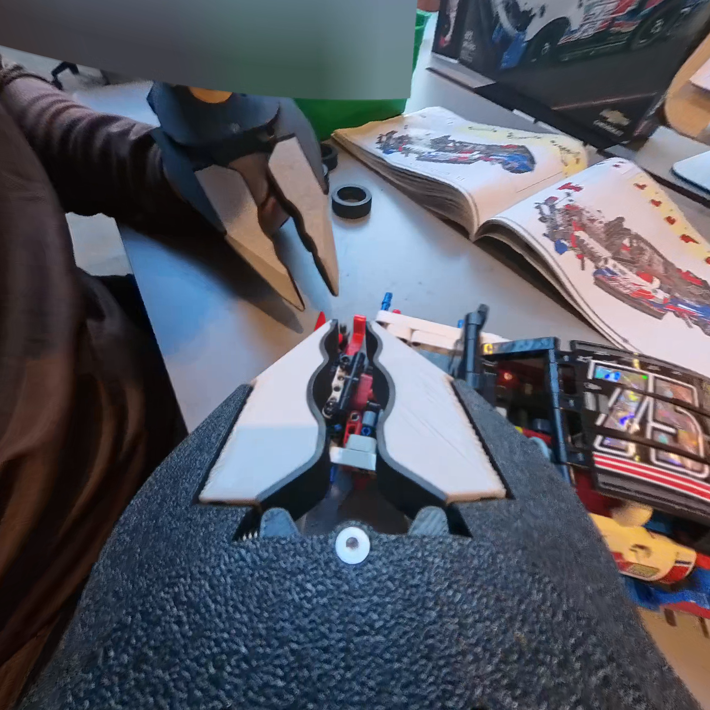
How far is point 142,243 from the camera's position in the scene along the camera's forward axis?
282mm

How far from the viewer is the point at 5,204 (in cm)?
18.8

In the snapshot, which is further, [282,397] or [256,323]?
[256,323]

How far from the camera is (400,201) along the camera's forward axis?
333mm

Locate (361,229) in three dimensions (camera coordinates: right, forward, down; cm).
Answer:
(0.7, 30.5, -12.9)

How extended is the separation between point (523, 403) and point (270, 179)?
20.7cm

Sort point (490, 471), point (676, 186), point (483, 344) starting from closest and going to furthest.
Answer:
point (490, 471) < point (483, 344) < point (676, 186)

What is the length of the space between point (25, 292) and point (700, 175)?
0.701 m

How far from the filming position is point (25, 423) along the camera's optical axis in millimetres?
169

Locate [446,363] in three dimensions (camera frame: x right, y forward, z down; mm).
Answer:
(53, 171, 5)

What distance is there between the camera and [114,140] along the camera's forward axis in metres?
0.249

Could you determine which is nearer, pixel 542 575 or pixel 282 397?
pixel 542 575

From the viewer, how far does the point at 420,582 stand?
0.155 feet

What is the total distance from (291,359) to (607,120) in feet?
1.980

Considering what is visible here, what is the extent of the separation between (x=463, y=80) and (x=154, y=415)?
73.1cm

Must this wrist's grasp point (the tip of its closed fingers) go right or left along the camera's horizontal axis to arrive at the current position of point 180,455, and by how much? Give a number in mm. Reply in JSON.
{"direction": "left", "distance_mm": 42}

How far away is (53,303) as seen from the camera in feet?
0.659

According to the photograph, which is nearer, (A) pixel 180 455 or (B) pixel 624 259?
(A) pixel 180 455

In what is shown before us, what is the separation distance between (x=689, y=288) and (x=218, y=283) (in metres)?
0.421

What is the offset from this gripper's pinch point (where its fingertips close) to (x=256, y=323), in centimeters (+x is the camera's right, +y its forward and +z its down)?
(-7.8, 8.4, -1.1)

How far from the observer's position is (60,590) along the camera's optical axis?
20.3 cm

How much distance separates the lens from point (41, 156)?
0.252 m

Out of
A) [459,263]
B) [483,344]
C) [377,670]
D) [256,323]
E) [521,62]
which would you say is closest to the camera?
[377,670]

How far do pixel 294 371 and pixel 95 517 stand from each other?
8.93 inches

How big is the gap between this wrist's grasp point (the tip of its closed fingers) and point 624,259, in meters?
0.281

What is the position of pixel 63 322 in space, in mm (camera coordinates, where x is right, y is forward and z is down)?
(-197, 201, -22)

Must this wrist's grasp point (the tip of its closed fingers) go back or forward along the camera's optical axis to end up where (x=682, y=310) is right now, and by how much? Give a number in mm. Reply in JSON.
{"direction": "forward", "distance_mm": 103}
